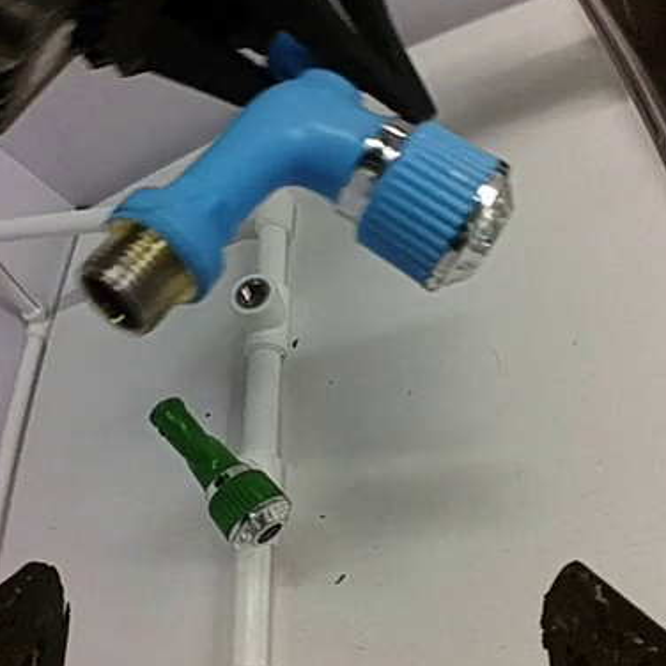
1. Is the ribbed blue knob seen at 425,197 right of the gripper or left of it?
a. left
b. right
b
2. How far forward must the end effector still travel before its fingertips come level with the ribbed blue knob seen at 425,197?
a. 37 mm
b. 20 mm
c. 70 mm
c
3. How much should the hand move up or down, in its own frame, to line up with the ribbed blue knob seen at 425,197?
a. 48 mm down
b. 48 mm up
b
